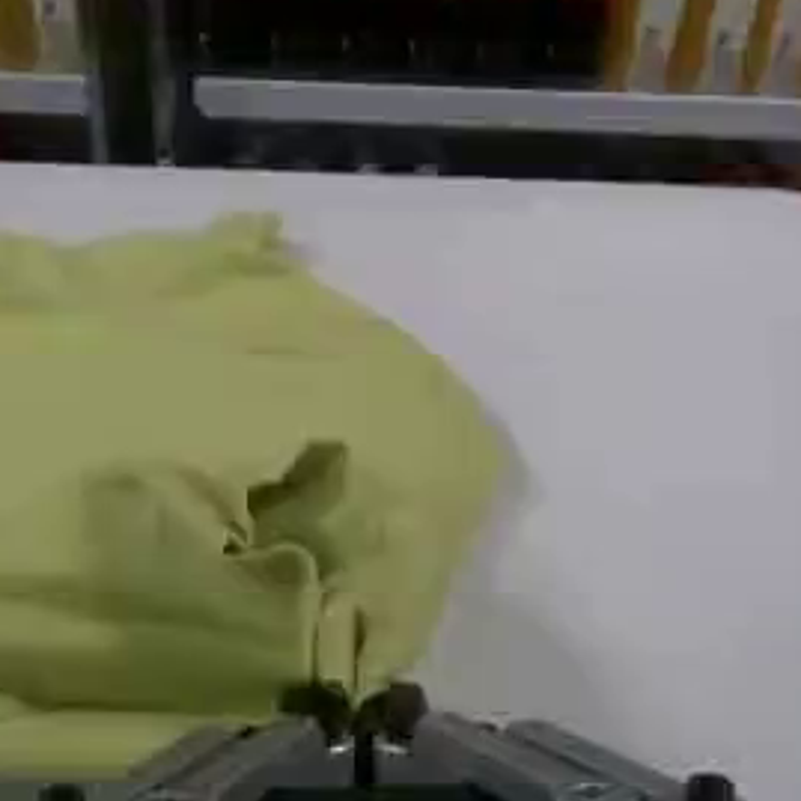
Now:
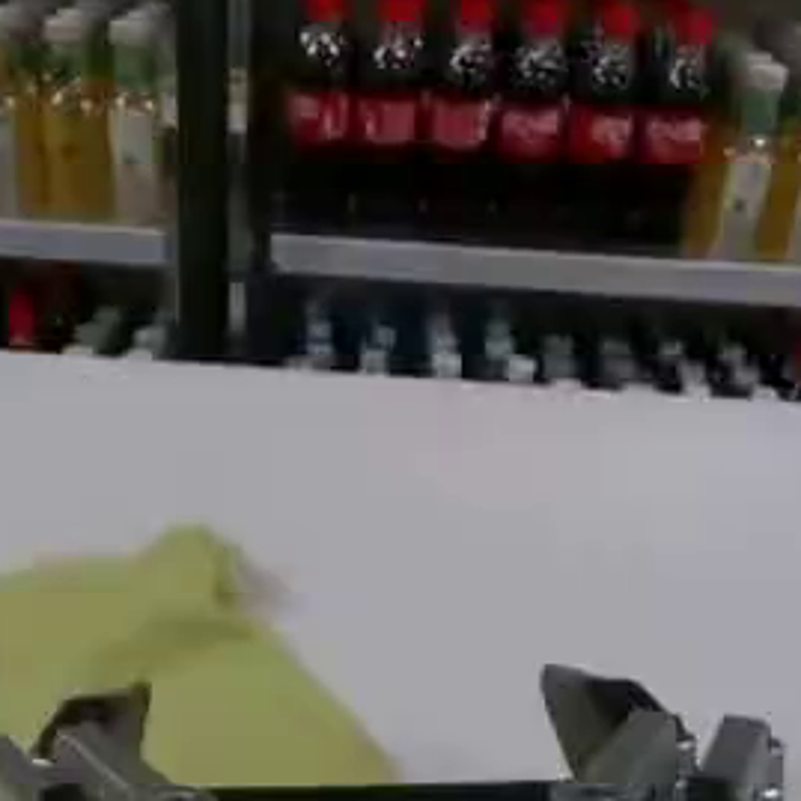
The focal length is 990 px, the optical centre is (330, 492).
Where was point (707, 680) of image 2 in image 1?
[567, 390]
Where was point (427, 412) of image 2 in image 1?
[332, 202]
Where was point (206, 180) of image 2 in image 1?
[125, 19]
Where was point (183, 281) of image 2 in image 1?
[108, 130]
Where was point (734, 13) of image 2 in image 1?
out of view
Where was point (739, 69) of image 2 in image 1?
out of view
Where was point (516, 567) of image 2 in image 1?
[406, 314]
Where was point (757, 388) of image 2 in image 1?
hidden
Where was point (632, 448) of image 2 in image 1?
[522, 226]
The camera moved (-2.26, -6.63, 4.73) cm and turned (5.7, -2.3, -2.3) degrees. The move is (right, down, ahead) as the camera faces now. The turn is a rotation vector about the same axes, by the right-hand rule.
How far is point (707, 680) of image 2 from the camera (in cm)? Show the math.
Same point in image 1: (567, 390)
Lens distortion: small
Without the rotation = (567, 390) rotated by (-5.7, 2.3, 2.3) degrees = (610, 499)
Shift in y = 499 - 680 = -181 px
Pixels from centre = 499 - 492 = 7 px
Depth = (focal length * move down - pixels from centre * move ahead) / shift = (990 * (-6.63) - 7 * 4.73) / (-181) = (-6563.7 - 33.11) / (-181) = -6596.81 / (-181) = 36.4 cm
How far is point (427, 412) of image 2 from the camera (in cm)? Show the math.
Same point in image 1: (332, 202)
Lens distortion: small
Without the rotation = (332, 202) rotated by (-5.7, 2.3, 2.3) degrees = (381, 307)
Shift in y = 307 - 412 = -105 px
Pixels from centre = 307 - 492 = -185 px
Depth = (focal length * move down - pixels from centre * move ahead) / shift = (990 * (-6.63) - (-185) * 4.73) / (-105) = (-6563.7 - (-875.05)) / (-105) = -5688.65 / (-105) = 54.2 cm
